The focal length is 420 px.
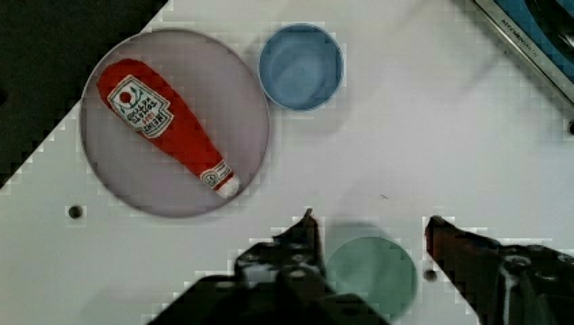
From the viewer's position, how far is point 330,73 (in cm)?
49.9

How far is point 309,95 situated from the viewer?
1.654 feet

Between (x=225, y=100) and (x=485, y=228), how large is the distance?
0.355 metres

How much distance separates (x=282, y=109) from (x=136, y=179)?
0.641 feet

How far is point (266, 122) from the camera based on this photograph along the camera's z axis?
1.655 ft

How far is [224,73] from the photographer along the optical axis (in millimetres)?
502

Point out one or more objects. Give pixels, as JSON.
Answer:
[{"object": "green cup", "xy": [372, 275]}]

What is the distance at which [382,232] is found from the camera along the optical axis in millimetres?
514

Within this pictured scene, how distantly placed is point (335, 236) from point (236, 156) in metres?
0.155

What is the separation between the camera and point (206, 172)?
1.555 feet

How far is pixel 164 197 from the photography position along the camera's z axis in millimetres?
505

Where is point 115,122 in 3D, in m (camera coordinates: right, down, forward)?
(-0.212, -0.042, 0.501)

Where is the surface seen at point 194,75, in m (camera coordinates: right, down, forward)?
(-0.119, -0.099, 0.501)

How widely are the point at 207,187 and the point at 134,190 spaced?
3.43 inches

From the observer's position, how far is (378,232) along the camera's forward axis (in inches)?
20.22
